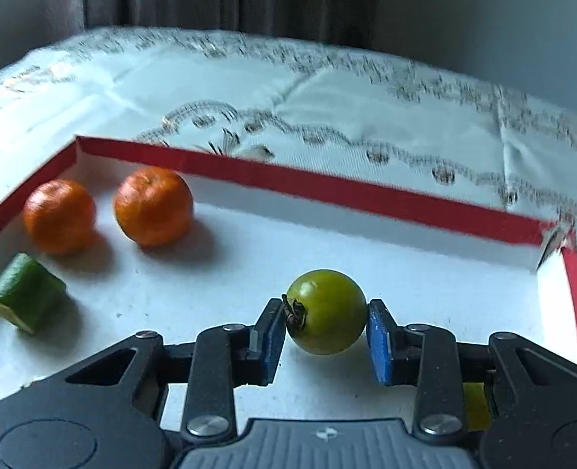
Please tell me the depth of the oranges at 154,207 as seen from the camera. Answer in cm. Format: JSON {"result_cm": 19.7}
depth from camera for the point at 328,312
Answer in cm. Format: JSON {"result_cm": 12.8}
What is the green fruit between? The two gripper fingers
what is distance of the box at 435,208 to the camera
Answer in cm. Format: JSON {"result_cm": 20.5}
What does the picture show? A black robotic gripper is around a small round green fruit inside a white box with a red rim.
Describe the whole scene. A black two-fingered gripper is at a round green fruit in a white box with red edges. Two orange fruits and a green chunk sit at the left side of the box. Behind it is a pale cloth with a lacy pattern.
Check whether the distance from the camera to pixel 2,337 is below 8.8 cm. Format: JSON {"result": false}
